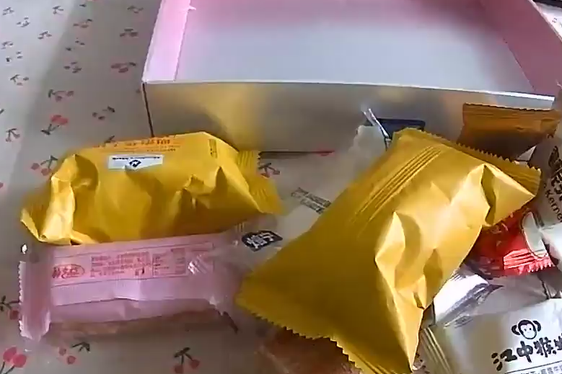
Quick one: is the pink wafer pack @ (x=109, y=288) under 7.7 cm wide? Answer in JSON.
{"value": true}
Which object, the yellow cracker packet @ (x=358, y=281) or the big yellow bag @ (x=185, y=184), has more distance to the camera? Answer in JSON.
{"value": "big yellow bag"}
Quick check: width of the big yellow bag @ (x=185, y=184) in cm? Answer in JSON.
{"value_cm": 4.5}
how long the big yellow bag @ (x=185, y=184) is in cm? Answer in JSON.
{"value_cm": 10.6}
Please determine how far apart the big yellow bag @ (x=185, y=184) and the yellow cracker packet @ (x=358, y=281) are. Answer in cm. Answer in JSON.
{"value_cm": 8.7}
